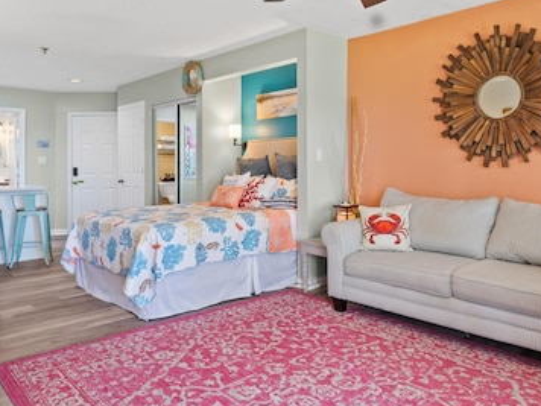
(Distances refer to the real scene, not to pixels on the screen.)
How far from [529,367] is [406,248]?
120cm

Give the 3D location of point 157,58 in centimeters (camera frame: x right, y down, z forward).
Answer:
(-142, -184, 570)

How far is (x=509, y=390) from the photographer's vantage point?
2466mm

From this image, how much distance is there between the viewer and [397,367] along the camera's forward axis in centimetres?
276

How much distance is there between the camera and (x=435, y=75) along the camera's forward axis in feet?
13.0

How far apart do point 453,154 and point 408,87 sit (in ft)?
2.55

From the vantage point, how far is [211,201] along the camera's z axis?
5.22m

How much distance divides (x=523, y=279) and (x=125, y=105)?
6.45 m

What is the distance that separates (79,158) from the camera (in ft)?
27.2

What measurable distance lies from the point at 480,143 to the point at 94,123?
22.2ft

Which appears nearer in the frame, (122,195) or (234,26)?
(234,26)

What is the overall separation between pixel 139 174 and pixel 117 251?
3.76m

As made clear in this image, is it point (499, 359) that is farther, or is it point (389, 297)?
point (389, 297)

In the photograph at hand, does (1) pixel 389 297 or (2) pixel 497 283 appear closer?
(2) pixel 497 283

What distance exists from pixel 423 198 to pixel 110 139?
20.3 ft

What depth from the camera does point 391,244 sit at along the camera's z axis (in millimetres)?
3699

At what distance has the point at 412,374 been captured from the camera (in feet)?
8.74

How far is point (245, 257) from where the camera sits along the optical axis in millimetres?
4176

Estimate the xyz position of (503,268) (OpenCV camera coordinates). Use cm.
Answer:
(155, 43, 301)

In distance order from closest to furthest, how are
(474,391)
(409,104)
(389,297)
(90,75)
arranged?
(474,391)
(389,297)
(409,104)
(90,75)

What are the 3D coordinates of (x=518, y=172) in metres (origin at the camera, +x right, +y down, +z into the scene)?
(1.97, -0.25, 3.53)

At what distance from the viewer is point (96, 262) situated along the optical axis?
4155 mm

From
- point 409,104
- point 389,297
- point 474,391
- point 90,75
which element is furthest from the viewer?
point 90,75
